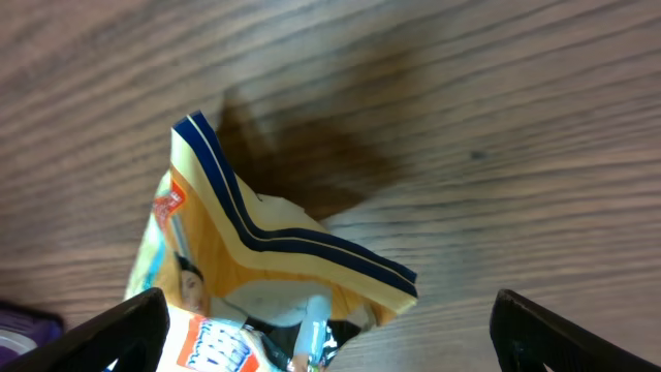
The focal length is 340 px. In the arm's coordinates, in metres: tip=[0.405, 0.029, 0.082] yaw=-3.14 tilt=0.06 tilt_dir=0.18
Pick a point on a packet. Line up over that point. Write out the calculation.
Packet: at (279, 289)
Going straight down, the gripper lands at: (338, 179)
Gap right in the picture ≈ -0.019 m
Gap up in the picture ≈ -0.016 m
Picture right, in the arm's axes = (cos(yaw), sin(yaw)) = (cos(-3.14), sin(-3.14)) = (-1.000, -0.002)
Picture up, in the arm's axes = (-sin(yaw), cos(yaw)) = (0.002, -1.000)
Move = gap right × picture right + gap up × picture up = -0.019 × (-1.000, -0.002) + (-0.016) × (0.002, -1.000) = (0.019, 0.016) m
Target = tip + move = (0.405, 0.029) + (0.019, 0.016) = (0.424, 0.045) m
Distance to move = √(0.019² + 0.016²) = 0.025 m
Lined up before the move (within 0.02 m)? 0.025 ≥ 0.02, so no
